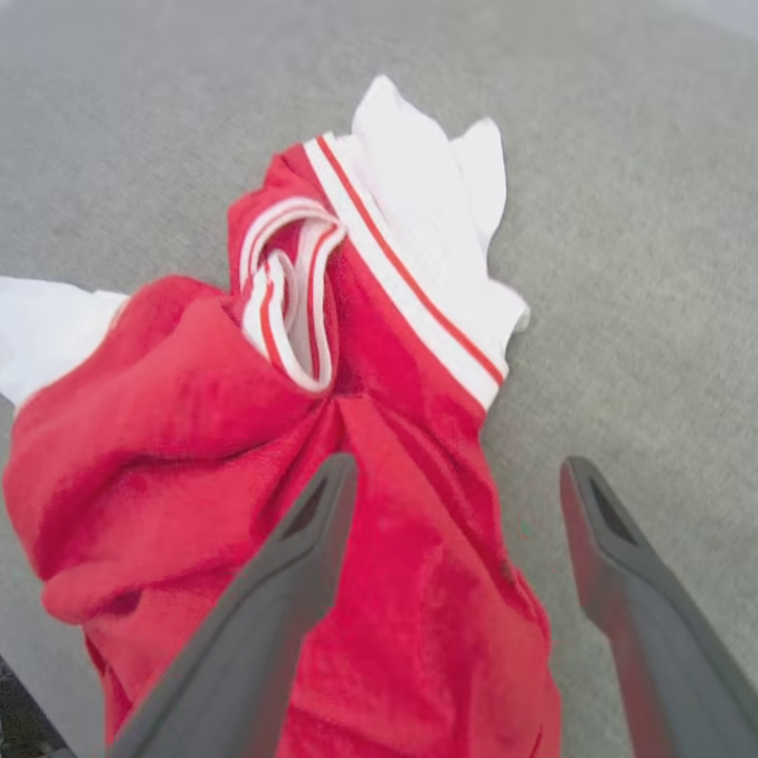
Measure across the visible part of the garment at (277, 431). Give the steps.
Real span ≈ 16.4 cm
Opposite edges: (11, 453), (484, 415)
Apparent span = √((484 − 11)² + (453 − 415)²) = 475 px
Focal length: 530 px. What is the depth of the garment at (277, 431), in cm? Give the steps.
Depth = focal length × real span / apparent span = 530 × 16.4 / 475 = 18.3 cm
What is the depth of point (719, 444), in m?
0.197
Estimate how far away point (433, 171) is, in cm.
23.5
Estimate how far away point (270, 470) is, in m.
0.168
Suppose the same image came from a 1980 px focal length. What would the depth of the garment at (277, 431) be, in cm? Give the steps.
Depth = focal length × real span / apparent span = 1980 × 16.4 / 475 = 68.4 cm
